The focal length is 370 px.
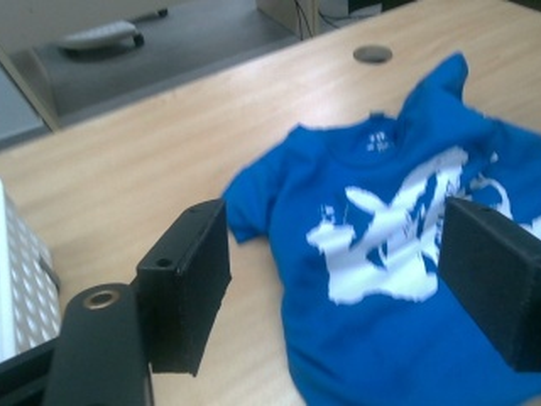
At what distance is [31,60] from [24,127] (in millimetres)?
345

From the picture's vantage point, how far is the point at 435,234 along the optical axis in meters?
0.26

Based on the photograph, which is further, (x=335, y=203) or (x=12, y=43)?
(x=12, y=43)

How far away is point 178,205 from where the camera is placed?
12.57 inches

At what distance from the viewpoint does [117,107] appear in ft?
4.73

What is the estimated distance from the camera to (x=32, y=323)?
8.39 inches

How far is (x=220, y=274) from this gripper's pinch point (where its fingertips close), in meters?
0.04

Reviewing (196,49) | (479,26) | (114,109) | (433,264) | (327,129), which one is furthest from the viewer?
(196,49)

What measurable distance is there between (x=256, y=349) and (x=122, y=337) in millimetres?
187

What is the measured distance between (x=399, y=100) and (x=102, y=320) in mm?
382

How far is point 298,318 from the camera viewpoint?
226 mm

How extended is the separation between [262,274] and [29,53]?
170.5 cm

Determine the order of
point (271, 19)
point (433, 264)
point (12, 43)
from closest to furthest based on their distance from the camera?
point (433, 264)
point (12, 43)
point (271, 19)

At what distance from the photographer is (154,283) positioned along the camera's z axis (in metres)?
0.07

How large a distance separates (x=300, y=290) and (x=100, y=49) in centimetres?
186.2

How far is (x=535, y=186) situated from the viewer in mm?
279

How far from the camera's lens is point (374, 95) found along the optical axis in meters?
0.39

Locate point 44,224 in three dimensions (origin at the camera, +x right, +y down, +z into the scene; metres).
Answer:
(-0.191, 0.018, 0.322)

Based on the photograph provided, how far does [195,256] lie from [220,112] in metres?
0.34

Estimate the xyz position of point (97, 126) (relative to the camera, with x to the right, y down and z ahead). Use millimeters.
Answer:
(-188, -84, 410)

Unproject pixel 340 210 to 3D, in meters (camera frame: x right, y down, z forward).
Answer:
(0.054, 0.006, 0.275)

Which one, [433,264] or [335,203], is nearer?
[433,264]

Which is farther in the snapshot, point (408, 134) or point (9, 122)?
point (9, 122)

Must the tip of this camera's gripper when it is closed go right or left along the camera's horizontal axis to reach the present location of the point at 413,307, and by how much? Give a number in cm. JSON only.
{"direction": "right", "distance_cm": 7.3}

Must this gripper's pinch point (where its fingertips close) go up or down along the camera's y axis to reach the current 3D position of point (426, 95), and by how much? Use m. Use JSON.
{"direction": "up", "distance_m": 0.094}

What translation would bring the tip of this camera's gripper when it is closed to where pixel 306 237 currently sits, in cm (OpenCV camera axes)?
(0.7, 1.8, 14.1)

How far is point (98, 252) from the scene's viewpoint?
0.30 meters
